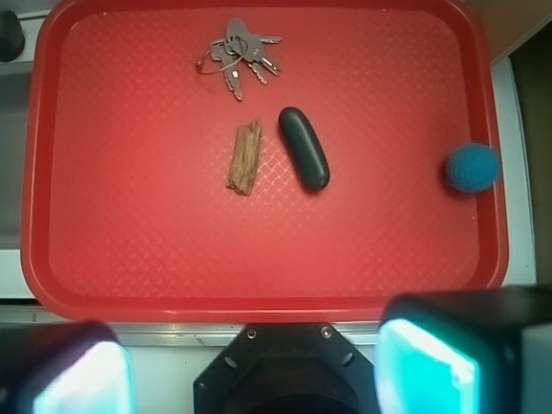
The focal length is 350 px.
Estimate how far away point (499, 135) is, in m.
0.287
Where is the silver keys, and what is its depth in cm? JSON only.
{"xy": [242, 50], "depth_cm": 29.7}
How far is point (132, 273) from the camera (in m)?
0.284
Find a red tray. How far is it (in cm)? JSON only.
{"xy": [252, 282], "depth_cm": 28.4}
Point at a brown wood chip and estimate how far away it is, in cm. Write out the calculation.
Location: (244, 158)
Edges: (238, 194), (253, 121)
Apparent span = √((253 - 238)² + (194 - 121)²) = 75 px
Physical span ≈ 6.2 cm
Distance = focal length · physical span / apparent span = 350 · 6.2 / 75 = 28.9 cm
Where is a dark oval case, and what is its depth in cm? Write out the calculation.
Location: (303, 147)
Edges: (287, 108), (321, 189)
Apparent span = √((321 - 287)² + (189 - 108)²) = 88 px
Physical span ≈ 7.1 cm
Distance = focal length · physical span / apparent span = 350 · 7.1 / 88 = 28.2 cm
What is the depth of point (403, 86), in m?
0.304
